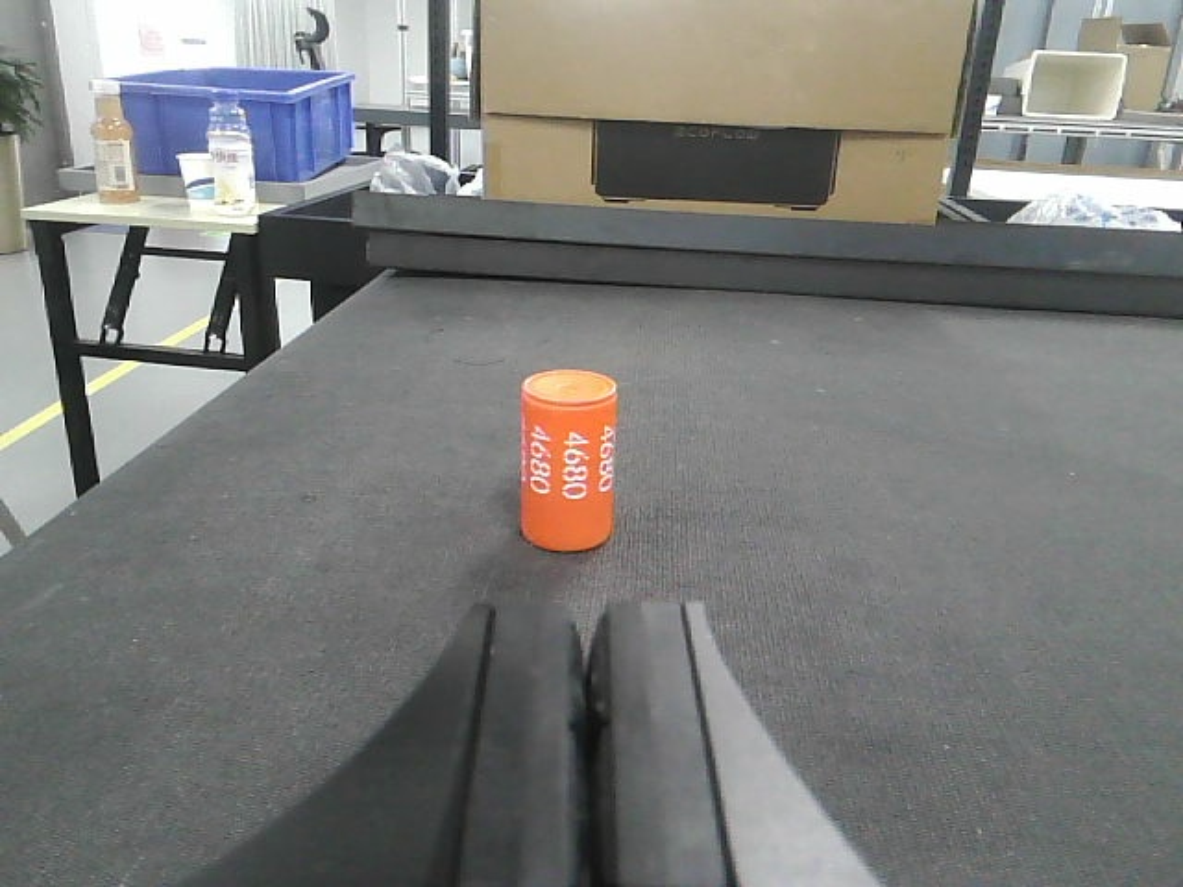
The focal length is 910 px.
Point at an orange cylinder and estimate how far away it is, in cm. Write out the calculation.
Location: (568, 461)
Edges: (569, 370), (569, 551)
Apparent size = 551 − 370 = 181 px
Real size ≈ 8.8 cm
Depth = focal length × real size ÷ apparent size = 910 × 8.8 ÷ 181 = 44.2 cm
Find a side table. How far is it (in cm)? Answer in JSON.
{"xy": [130, 213], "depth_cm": 143.8}
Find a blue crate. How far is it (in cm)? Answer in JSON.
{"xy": [292, 130], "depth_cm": 153.1}
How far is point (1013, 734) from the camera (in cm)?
33.8
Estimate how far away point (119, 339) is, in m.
1.515
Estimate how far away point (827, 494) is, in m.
0.515
